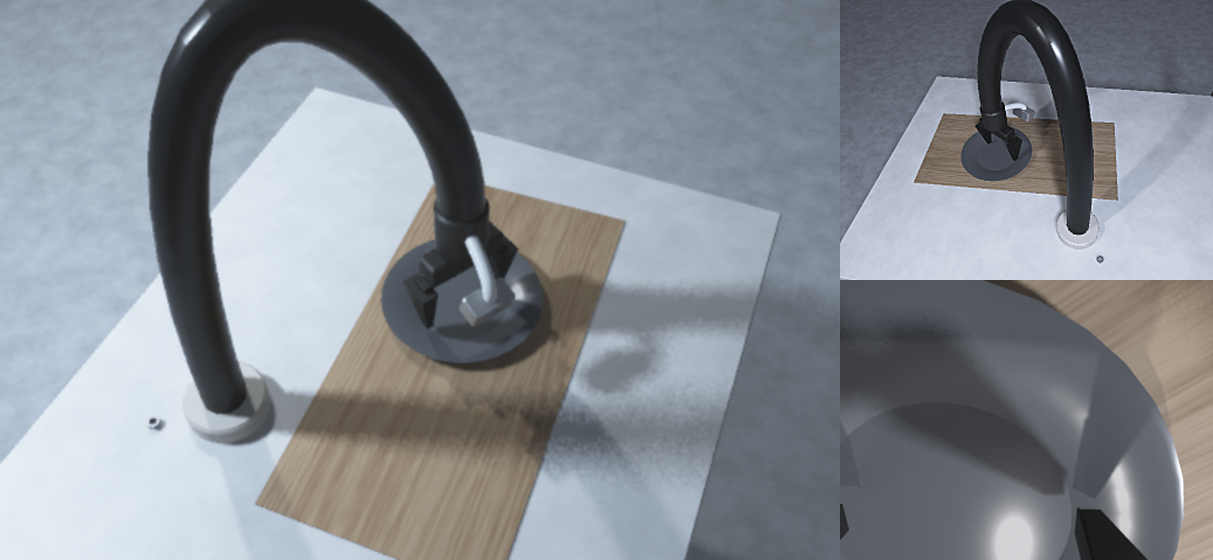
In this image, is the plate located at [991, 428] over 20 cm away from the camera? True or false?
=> false
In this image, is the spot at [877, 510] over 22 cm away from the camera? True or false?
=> false
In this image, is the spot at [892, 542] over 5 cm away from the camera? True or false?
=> true
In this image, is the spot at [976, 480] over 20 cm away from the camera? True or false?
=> false
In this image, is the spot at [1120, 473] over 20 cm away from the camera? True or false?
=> false
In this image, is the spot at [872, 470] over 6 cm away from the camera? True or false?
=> true
